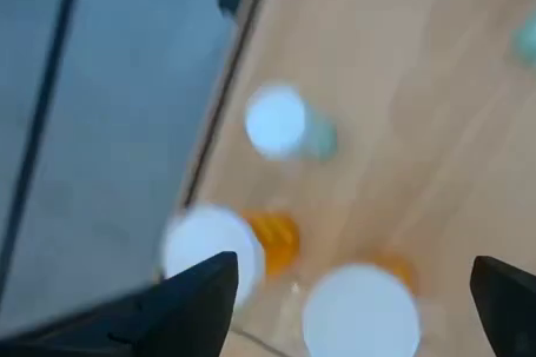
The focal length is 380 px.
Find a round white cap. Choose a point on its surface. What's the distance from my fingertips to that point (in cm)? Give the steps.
Where the fingertips would meet: pixel (356, 274), depth ≈ 11.0 cm
Round white cap: pixel (277, 111), depth ≈ 15.6 cm
Forward = object depth − fingertip depth = 15.6 − 11.0 = 4.6 cm
Right of the fingertips ≈ -2.8 cm
Down from the fingertips ≈ -5.8 cm
Total distance = √(forward² + right² + down²) = √(4.6² + (-2.8)² + (-5.8)²) = 7.9 cm
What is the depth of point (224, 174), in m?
0.231
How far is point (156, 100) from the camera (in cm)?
95.5
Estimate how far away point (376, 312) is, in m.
0.144
